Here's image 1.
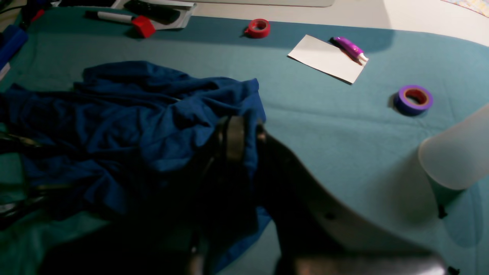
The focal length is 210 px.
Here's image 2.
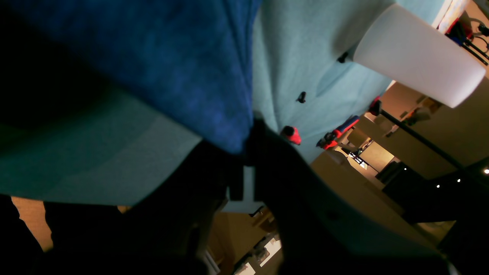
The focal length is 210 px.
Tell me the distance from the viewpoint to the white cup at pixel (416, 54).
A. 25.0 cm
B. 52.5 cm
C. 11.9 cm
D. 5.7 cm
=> A. 25.0 cm
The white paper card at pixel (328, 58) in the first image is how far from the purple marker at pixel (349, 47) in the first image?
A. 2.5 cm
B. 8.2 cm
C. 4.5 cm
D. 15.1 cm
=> C. 4.5 cm
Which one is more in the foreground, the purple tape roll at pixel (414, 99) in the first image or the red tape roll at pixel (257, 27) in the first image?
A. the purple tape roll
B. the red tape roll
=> A. the purple tape roll
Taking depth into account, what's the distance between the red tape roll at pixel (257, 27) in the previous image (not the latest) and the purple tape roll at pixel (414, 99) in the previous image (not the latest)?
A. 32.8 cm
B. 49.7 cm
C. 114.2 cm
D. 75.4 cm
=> A. 32.8 cm
